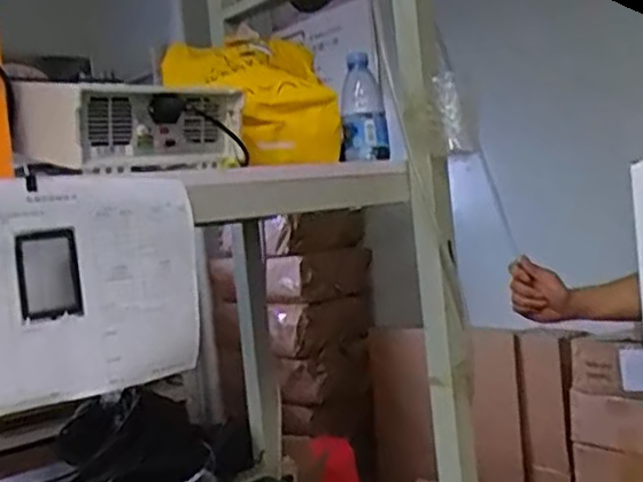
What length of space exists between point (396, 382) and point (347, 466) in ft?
1.884

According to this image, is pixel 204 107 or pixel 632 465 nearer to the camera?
pixel 204 107

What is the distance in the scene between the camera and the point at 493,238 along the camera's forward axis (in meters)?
2.117

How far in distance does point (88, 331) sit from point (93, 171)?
0.535 ft

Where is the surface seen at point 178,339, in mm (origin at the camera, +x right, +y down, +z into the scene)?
(-149, 102, 780)

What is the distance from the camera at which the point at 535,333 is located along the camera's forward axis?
7.565 feet

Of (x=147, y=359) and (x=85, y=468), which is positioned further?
(x=85, y=468)

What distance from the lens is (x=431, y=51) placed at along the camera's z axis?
40.05 inches

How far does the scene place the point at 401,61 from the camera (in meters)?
1.032

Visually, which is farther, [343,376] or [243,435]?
[343,376]

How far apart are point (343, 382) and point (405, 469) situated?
1.231 ft

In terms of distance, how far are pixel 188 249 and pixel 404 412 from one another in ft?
6.755

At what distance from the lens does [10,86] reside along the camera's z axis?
2.633ft

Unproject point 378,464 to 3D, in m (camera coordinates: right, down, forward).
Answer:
(0.208, 0.818, 2.760)

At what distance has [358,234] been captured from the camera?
8.904 feet

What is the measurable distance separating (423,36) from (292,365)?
1.848 metres

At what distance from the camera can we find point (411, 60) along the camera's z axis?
1.018 metres

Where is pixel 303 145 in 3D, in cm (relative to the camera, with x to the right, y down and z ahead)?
(-2.3, -12.2, 95.9)

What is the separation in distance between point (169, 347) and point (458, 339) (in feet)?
1.471

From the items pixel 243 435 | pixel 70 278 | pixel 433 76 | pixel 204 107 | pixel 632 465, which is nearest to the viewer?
pixel 70 278

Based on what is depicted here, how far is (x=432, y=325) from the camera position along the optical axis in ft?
3.417

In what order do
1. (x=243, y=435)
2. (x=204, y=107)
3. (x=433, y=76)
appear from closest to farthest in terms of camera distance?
1. (x=204, y=107)
2. (x=433, y=76)
3. (x=243, y=435)

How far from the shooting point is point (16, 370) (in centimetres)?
68.3
